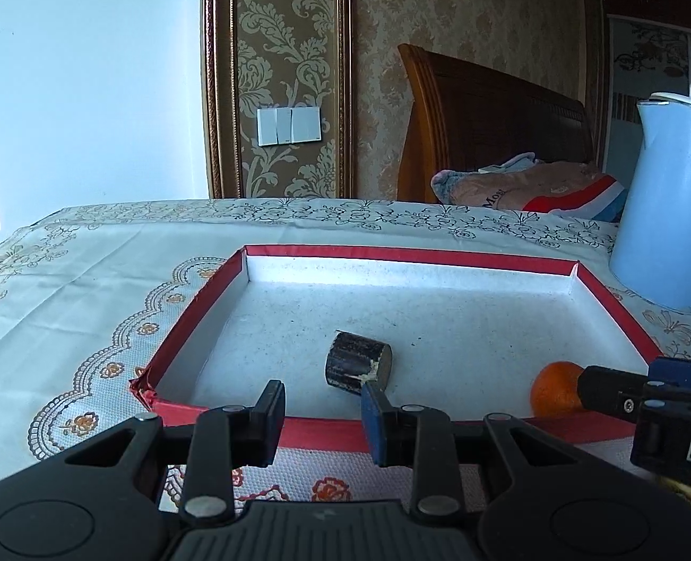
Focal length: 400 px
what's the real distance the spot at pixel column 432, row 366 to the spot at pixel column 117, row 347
22.9 cm.
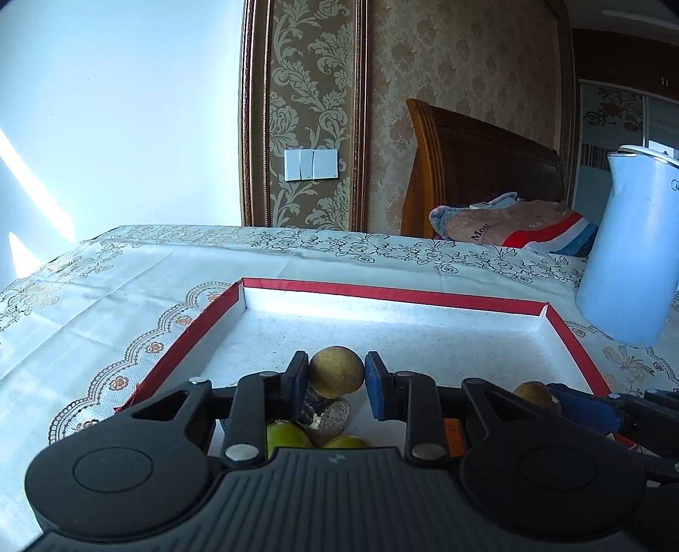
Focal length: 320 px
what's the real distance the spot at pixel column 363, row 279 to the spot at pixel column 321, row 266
6.3 cm.
